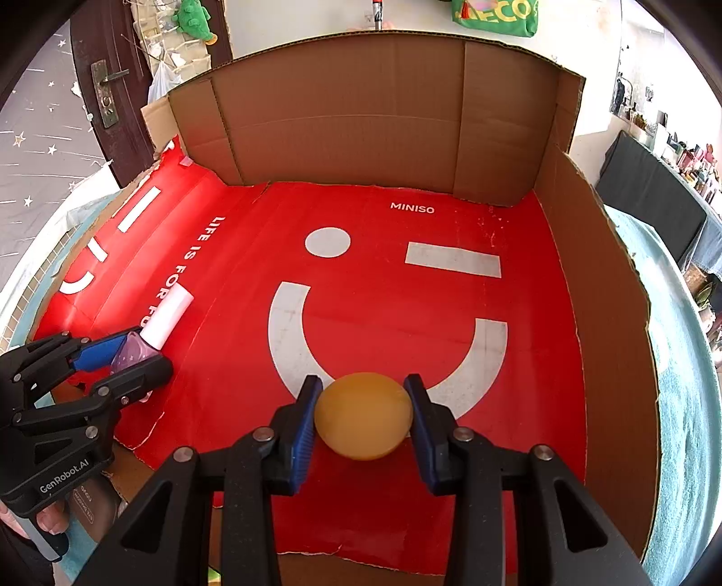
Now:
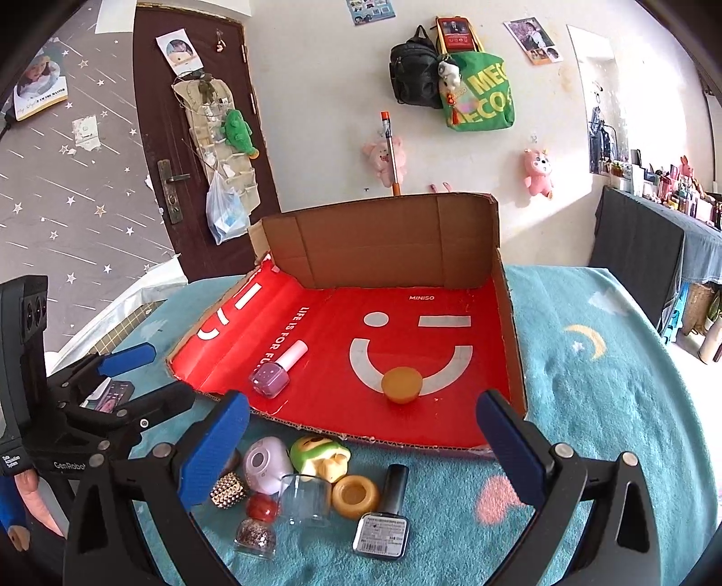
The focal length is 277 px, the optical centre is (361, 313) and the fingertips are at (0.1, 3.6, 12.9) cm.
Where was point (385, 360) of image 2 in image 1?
[334, 338]
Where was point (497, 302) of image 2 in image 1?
[555, 245]
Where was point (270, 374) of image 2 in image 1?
[121, 363]
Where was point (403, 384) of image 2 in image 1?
[371, 422]
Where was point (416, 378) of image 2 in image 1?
[399, 410]
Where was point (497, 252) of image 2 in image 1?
[562, 158]
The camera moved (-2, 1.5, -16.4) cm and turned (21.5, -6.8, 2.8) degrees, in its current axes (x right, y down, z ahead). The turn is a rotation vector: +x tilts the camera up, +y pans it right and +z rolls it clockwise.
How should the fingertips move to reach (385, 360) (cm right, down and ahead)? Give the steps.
In image 1: (334, 338)
Lens distortion: small
Corrected for the turn = (334, 338) rotated by (-21.5, 6.8, -2.8) degrees = (370, 452)
Shift in y = 452 - 360 = 92 px
Pixels from centre = 452 - 313 = 139 px
Depth = (focal length * move down - pixels from centre * move ahead) / shift = (277 * 1.5 - 139 * (-16.4)) / 92 = (415.5 - (-2279.6)) / 92 = 2695.1 / 92 = 29.3 cm
Right of the camera = (x - centre x) * depth / focal length = (385 - 361) * 29.3 / 277 = 2.5 cm
Down from the camera = (y - centre y) * depth / focal length = (360 - 313) * 29.3 / 277 = 5.0 cm
From the fingertips = (right, down, depth) - fingertips = (2.5, 5.0, 29.3) - (0.1, 3.6, 12.9) = (2.4, 1.4, 16.4) cm
Between the fingers? no
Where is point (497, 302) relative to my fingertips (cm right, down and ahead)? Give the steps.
In image 1: (555, 245)
Lens distortion: too large to triangulate
Estimated depth ~ 29.8 cm
Right of the camera ~ 16.0 cm
Down from the camera ~ -1.2 cm
From the fingertips = (right, down, depth) - fingertips = (16.0, -1.2, 29.8) - (0.1, 3.6, 12.9) = (15.9, -4.8, 16.9) cm
Between the fingers? no
